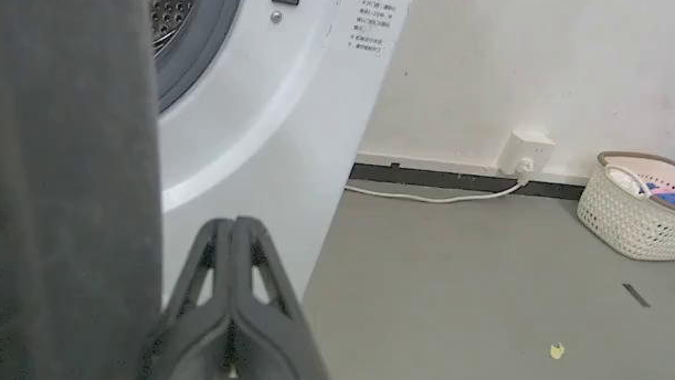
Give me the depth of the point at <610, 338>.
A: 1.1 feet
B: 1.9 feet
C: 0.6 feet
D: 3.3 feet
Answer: D
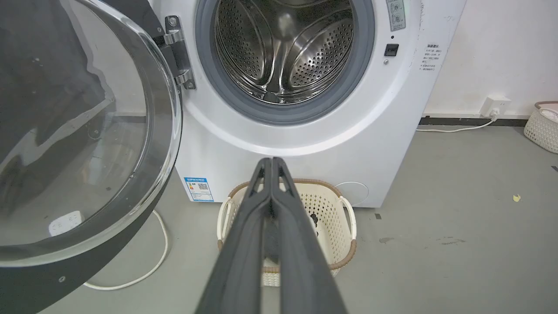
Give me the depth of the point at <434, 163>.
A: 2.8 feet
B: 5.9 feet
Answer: A
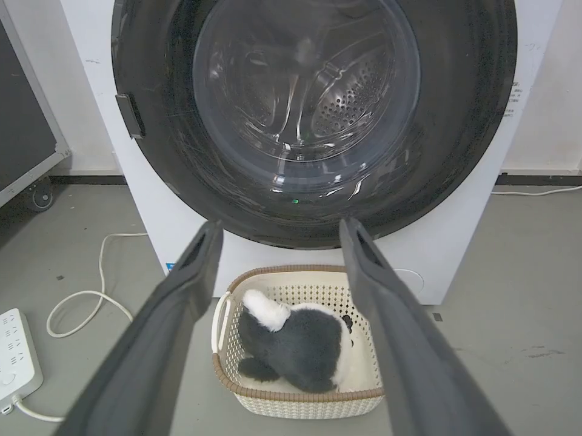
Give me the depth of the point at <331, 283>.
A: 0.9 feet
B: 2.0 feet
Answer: B
